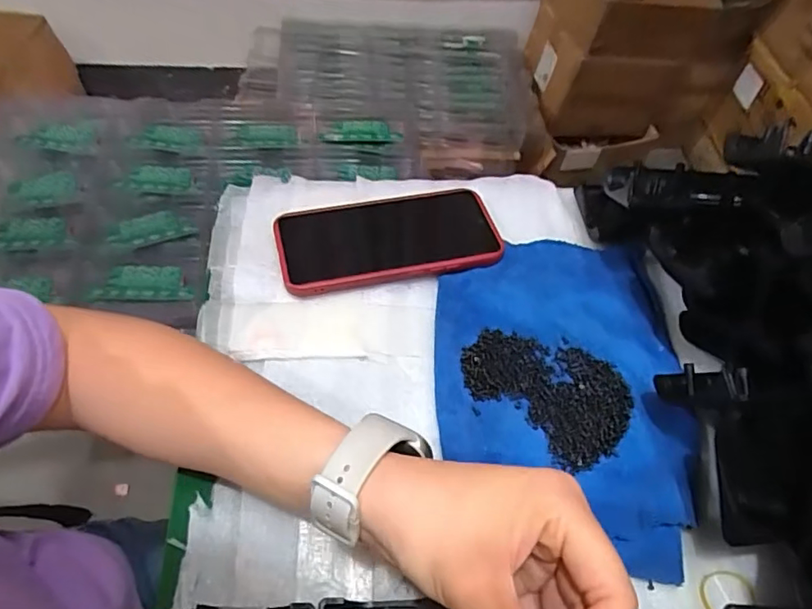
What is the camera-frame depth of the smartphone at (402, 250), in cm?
42.5
